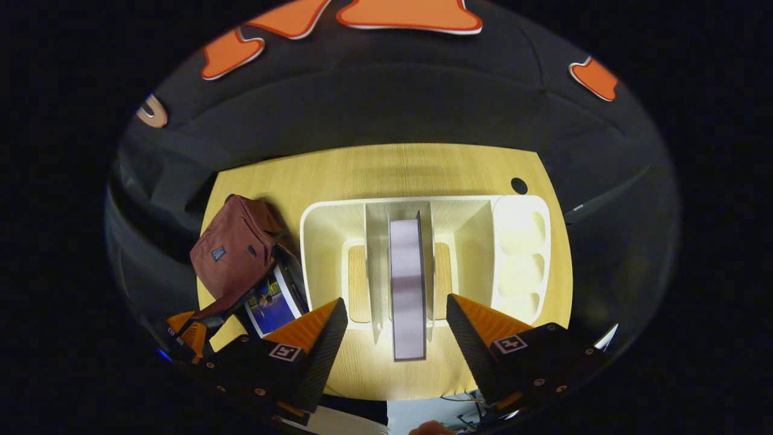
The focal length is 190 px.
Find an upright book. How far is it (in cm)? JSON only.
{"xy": [407, 284], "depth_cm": 15.5}
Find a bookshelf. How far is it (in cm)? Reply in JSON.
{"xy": [319, 224], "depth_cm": 27.2}
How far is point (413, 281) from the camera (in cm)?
15.6
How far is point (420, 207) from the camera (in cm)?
23.9
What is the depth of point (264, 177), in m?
0.475
